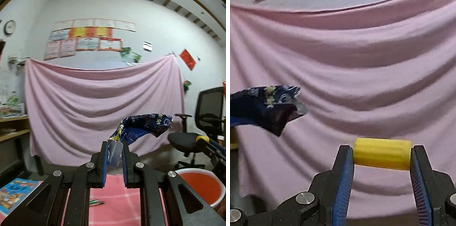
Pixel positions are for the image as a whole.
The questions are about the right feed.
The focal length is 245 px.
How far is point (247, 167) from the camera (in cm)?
103.4
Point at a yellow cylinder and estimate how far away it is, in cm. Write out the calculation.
Location: (383, 154)
Endpoints: (381, 168), (383, 138)
Size in pixels = sqrt((383 - 381)**2 + (168 - 138)**2) = 30 px
Actual size ~ 1.5 cm
Distance = focal length * actual size / size in pixels = 245 * 1.5 / 30 = 12.2 cm
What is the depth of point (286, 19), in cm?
112.1
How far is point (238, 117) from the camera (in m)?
0.167
